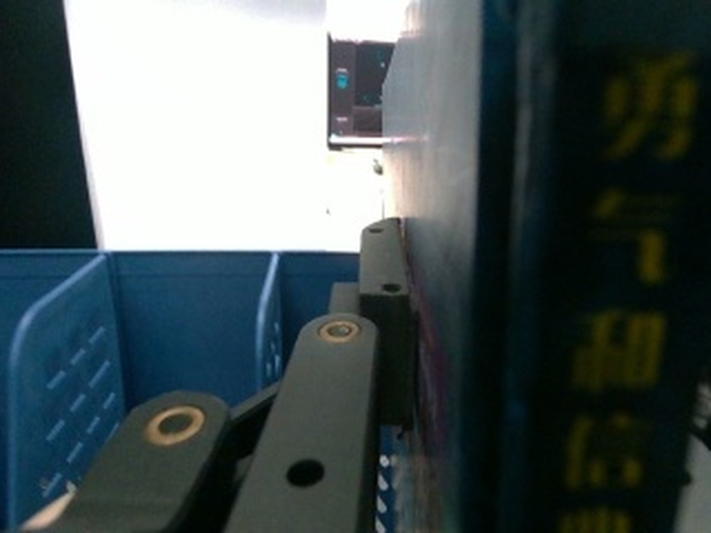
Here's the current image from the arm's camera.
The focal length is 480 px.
**Which is farther away in this picture, point (352, 500) or point (369, 89)?**
Comparing how far point (352, 500) and point (369, 89) are from the camera, the farther is point (369, 89).

**Is point (69, 238) out past 0.44 metres from the camera? Write 1 for yes and 0 for no.**
1

**Which object, point (283, 427) or point (165, 227), has more distance to the camera?**
Of point (283, 427) and point (165, 227), the more distant from the viewpoint is point (165, 227).

**Where along the depth axis is point (296, 45), counting from the camera?**
Seen from the camera, point (296, 45) lies at a depth of 1.50 metres.

**Point (352, 500) and point (369, 89): distance?**
The 3D distance between point (352, 500) and point (369, 89) comes to 1.68 metres.

**Where along the depth axis is point (125, 69), counting from the camera?**
Point (125, 69) lies at roughly 1.38 metres from the camera.

